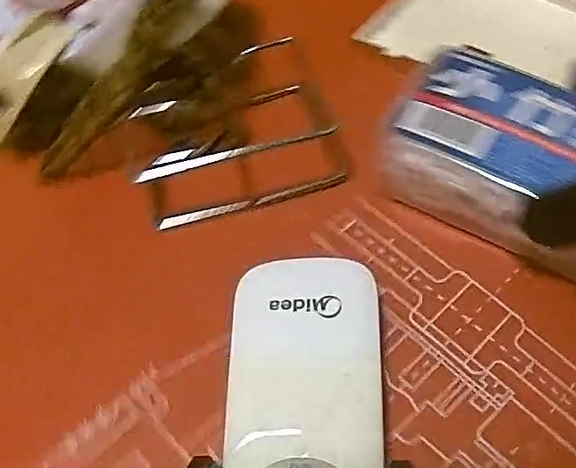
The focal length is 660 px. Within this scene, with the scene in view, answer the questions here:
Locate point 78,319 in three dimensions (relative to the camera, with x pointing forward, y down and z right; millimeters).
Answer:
(205, 27, -68)

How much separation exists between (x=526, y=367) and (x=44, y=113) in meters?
0.20

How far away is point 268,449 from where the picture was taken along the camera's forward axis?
0.15 meters

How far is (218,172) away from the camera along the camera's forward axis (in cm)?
23.6

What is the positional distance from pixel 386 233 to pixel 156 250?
0.08m

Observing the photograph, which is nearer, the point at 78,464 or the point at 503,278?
the point at 78,464

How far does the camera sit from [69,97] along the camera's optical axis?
242 mm

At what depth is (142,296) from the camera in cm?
20.8

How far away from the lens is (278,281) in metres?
0.19

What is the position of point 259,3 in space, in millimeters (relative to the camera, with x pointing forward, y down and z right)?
(295, -109, -13)

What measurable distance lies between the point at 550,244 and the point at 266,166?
106 millimetres

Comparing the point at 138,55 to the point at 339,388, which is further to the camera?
the point at 138,55

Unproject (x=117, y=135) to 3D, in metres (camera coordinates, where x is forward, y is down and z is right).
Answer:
(0.251, -0.039, -0.067)

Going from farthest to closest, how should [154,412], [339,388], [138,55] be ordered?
[138,55]
[154,412]
[339,388]

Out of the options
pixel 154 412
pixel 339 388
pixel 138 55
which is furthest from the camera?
pixel 138 55

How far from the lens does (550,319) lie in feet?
0.62

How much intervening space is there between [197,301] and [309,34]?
0.14 m

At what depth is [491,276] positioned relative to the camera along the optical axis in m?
0.20

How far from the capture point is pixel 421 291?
199mm

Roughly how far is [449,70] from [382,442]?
0.12 m

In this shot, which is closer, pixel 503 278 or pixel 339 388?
pixel 339 388

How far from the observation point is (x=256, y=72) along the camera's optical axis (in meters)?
0.27
